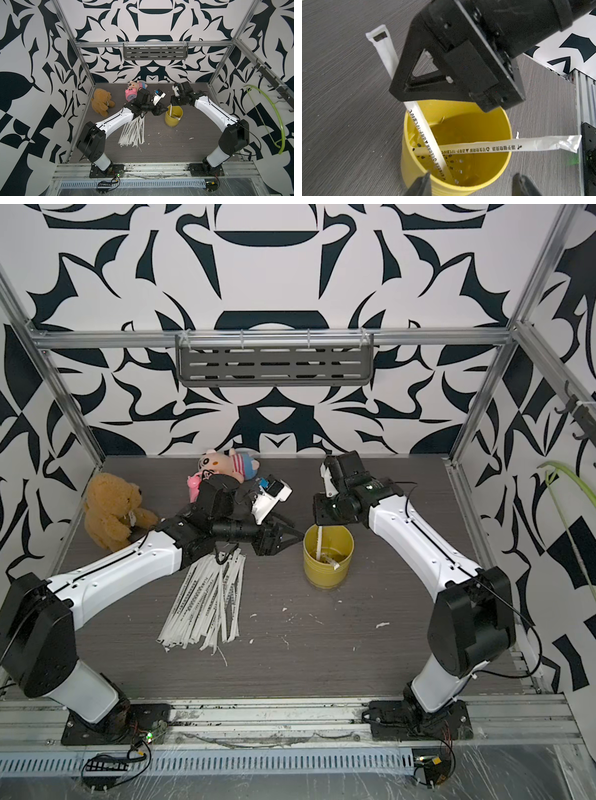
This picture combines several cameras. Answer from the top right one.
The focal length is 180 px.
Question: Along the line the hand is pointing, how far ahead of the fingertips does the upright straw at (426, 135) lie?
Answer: 0.076 m

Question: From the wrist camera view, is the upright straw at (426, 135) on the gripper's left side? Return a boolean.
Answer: true

